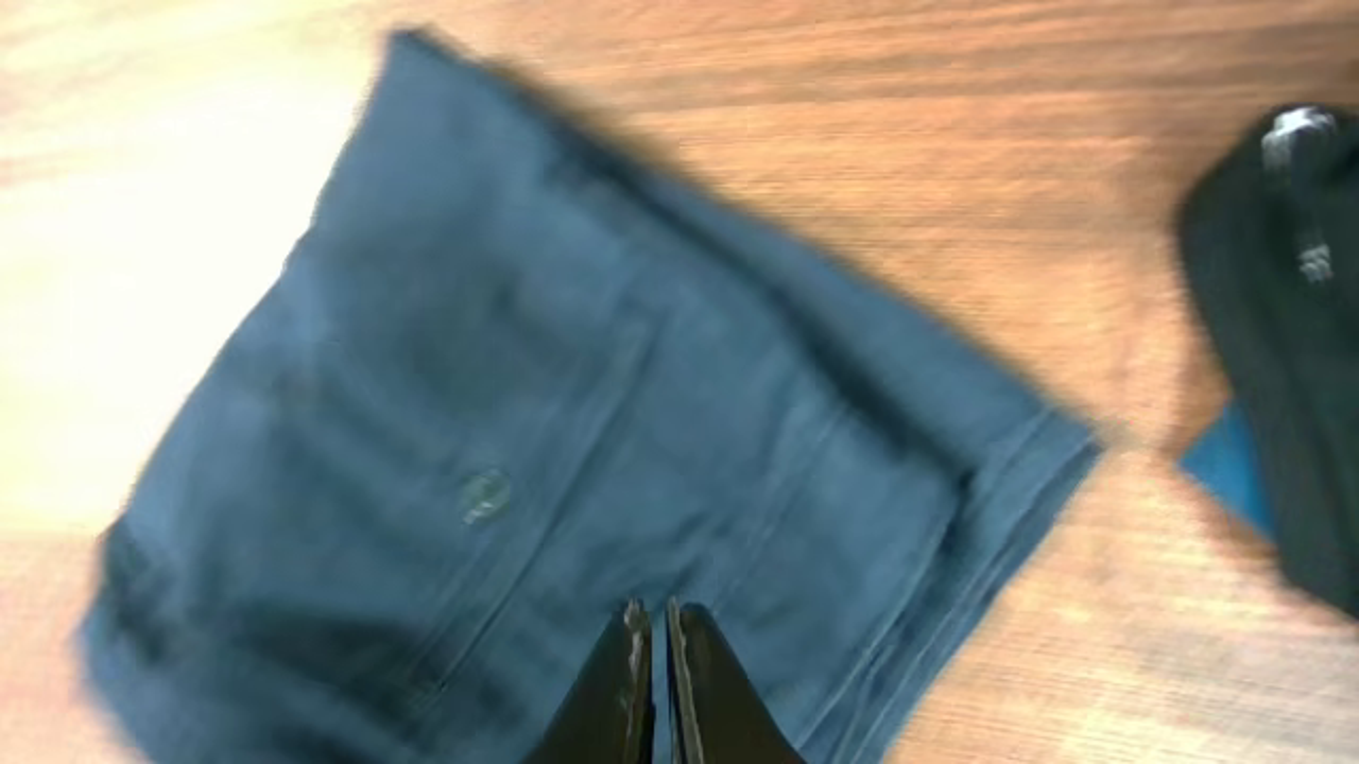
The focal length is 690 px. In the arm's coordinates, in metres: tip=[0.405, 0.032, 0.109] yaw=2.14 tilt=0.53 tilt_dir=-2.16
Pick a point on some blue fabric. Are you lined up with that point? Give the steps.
Blue fabric: pixel (559, 404)
Where the gripper would land: (759, 522)
Offset right in the picture ~ -0.063 m
Offset up in the picture ~ 0.033 m
Picture right, in the arm's axes = (cos(yaw), sin(yaw)) = (cos(2.14), sin(2.14)) = (-0.539, 0.842)
Picture up, in the arm's axes = (-sin(yaw), cos(yaw)) = (-0.842, -0.539)
Move = offset right * picture right + offset up * picture up = -0.063 * (-0.539, 0.842) + 0.033 * (-0.842, -0.539) = (0.006, -0.071) m
New position = tip + move = (0.405, 0.032) + (0.006, -0.071) = (0.411, -0.039) m
Distance to move = sqrt(0.006**2 + (-0.071)**2) = 0.071 m
Lined up (within 0.02 m)? 0.071 >= 0.02, so no
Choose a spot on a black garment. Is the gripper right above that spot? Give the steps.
Black garment: pixel (1270, 209)
Where the gripper would land: (759, 522)
Offset right in the picture ~ 0.121 m
Offset up in the picture ~ 0.079 m
Picture right, in the arm's axes = (cos(yaw), sin(yaw)) = (cos(2.14), sin(2.14)) = (-0.539, 0.842)
Picture up, in the arm's axes = (-sin(yaw), cos(yaw)) = (-0.842, -0.539)
Move = offset right * picture right + offset up * picture up = 0.121 * (-0.539, 0.842) + 0.079 * (-0.842, -0.539) = (-0.132, 0.059) m
New position = tip + move = (0.405, 0.032) + (-0.132, 0.059) = (0.273, 0.091) m
Distance to move = sqrt((-0.132)**2 + 0.059**2) = 0.145 m
Lined up (within 0.02 m)? 0.145 >= 0.02, so no
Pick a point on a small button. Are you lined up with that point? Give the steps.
Small button: pixel (489, 484)
Where the gripper would land: (759, 522)
Offset right in the picture ~ -0.086 m
Offset up in the picture ~ 0.007 m
Picture right, in the arm's axes = (cos(yaw), sin(yaw)) = (cos(2.14), sin(2.14)) = (-0.539, 0.842)
Picture up, in the arm's axes = (-sin(yaw), cos(yaw)) = (-0.842, -0.539)
Move = offset right * picture right + offset up * picture up = -0.086 * (-0.539, 0.842) + 0.007 * (-0.842, -0.539) = (0.040, -0.076) m
New position = tip + move = (0.405, 0.032) + (0.040, -0.076) = (0.445, -0.044) m
Distance to move = sqrt(0.040**2 + (-0.076)**2) = 0.086 m
Lined up (within 0.02 m)? 0.086 >= 0.02, so no
